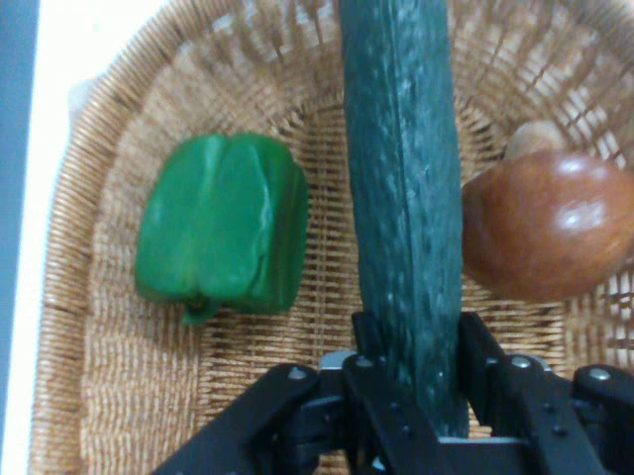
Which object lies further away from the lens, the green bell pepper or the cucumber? The green bell pepper is the more distant one.
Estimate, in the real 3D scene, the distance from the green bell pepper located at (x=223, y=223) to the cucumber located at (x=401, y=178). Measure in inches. It's about 4.7 inches.
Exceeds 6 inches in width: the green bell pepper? nope
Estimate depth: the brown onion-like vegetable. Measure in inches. It's roughly 8.9 inches from the lens.
